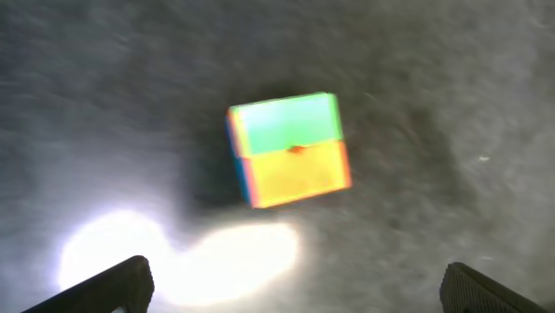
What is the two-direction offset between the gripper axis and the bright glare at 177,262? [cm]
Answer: 7.6 cm left, 6.6 cm down.
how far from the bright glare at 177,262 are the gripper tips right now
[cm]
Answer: 12.0 cm.
